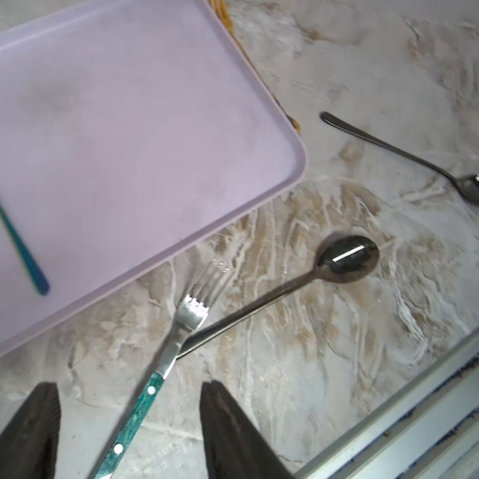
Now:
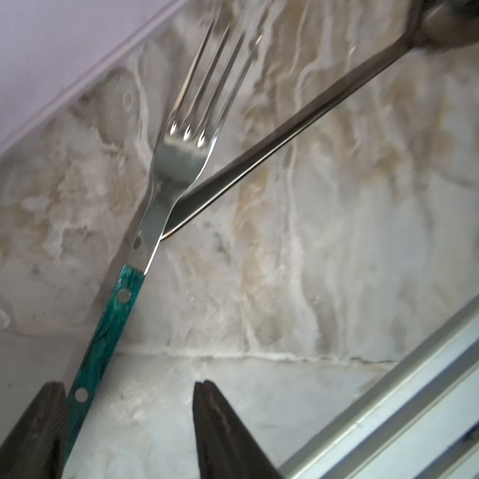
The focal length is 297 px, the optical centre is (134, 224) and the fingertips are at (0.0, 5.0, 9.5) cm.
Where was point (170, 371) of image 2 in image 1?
[170, 444]
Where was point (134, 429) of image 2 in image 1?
out of view
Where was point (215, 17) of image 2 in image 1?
[216, 243]
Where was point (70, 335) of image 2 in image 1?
[114, 409]
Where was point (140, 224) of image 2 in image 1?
[165, 348]
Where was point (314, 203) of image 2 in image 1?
[261, 353]
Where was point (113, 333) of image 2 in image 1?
[142, 412]
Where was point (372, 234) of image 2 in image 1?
[293, 378]
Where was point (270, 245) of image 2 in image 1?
[235, 374]
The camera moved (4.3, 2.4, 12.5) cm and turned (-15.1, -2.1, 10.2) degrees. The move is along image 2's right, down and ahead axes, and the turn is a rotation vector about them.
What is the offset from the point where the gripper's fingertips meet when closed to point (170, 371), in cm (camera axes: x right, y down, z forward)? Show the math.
In image 1: (170, 444)
Lens distortion: small, but non-square pixels can throw off triangulation
Depth by eye ≈ 14.3 cm
Right of the camera ≈ 1.7 cm
Down from the camera ≈ 6.6 cm
Offset = (right, down, depth) − fingertips = (1.7, 6.6, 14.3) − (0.0, 5.0, 9.5) = (1.7, 1.6, 4.8) cm
Would the fingertips close on that exact spot? no
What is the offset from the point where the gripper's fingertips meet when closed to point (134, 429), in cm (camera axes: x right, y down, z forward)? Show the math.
In image 1: out of view, so can't triangulate
Depth by eye ≈ 14.2 cm
Right of the camera ≈ 0.0 cm
Down from the camera ≈ 9.2 cm
Offset = (right, down, depth) − fingertips = (0.0, 9.2, 14.2) − (0.0, 5.0, 9.5) = (0.0, 4.2, 4.7) cm
Would the fingertips close on that exact spot? no
